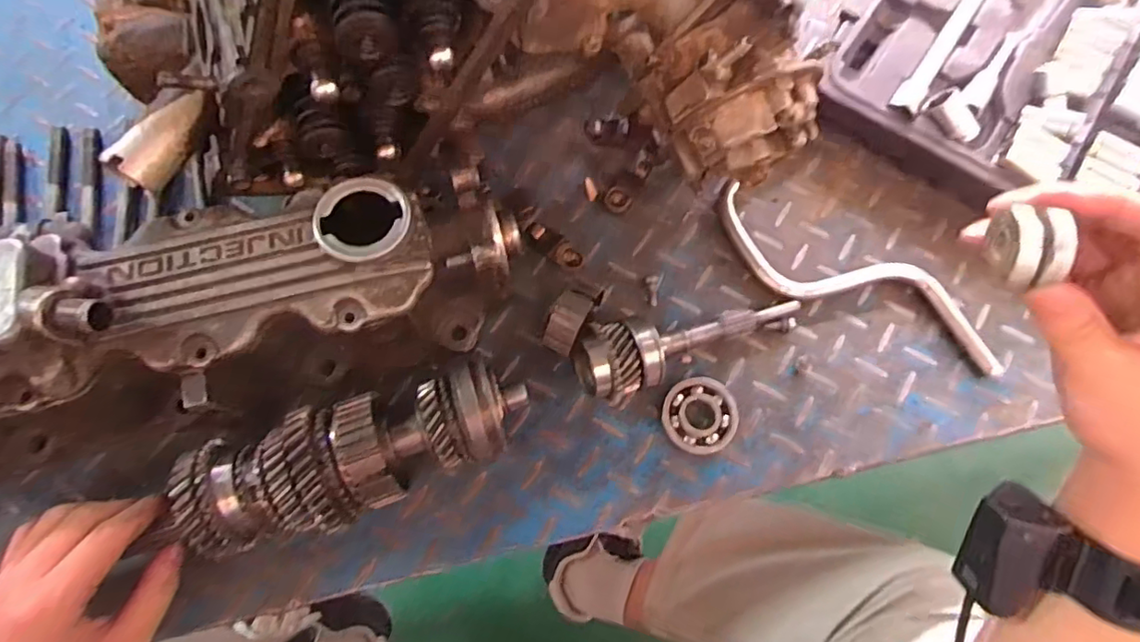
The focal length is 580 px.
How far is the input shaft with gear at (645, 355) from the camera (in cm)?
41.1
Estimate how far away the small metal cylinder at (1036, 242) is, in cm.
24.1
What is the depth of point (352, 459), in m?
0.323
